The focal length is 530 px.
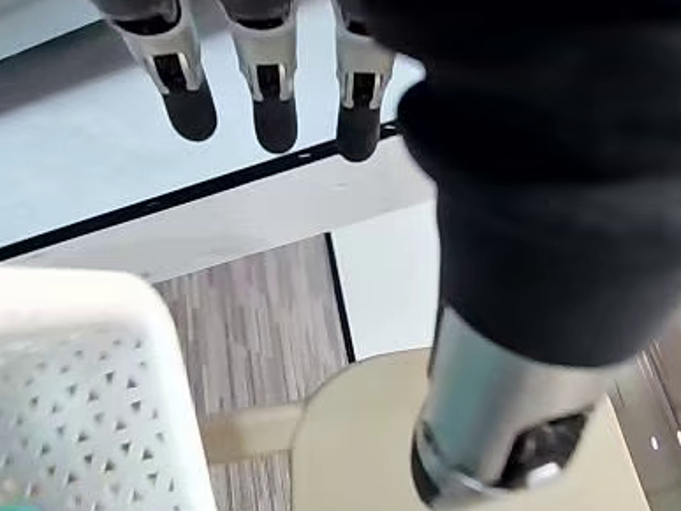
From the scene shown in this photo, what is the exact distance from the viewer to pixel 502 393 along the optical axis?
8.0cm

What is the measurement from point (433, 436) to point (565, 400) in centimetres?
2.4

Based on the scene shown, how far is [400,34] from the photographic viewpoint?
6.5 centimetres

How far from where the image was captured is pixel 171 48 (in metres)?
0.139

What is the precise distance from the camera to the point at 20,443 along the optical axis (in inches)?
8.60

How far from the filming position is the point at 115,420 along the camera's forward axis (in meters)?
0.224

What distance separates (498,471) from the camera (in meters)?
0.088

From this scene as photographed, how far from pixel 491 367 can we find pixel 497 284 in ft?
0.049

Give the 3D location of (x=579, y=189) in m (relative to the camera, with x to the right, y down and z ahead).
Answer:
(0.028, -0.008, 0.063)

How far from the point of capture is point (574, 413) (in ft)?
0.274

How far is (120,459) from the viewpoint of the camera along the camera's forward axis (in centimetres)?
22.2

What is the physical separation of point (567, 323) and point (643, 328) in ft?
0.048

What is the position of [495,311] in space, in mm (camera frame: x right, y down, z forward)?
(21, 8, 73)

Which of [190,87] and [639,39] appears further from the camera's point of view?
[190,87]

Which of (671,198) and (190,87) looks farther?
(190,87)

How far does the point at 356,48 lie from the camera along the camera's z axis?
152 millimetres

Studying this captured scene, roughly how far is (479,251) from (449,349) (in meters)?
0.021

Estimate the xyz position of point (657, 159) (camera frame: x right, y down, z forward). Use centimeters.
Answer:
(3.6, -1.1, 6.1)
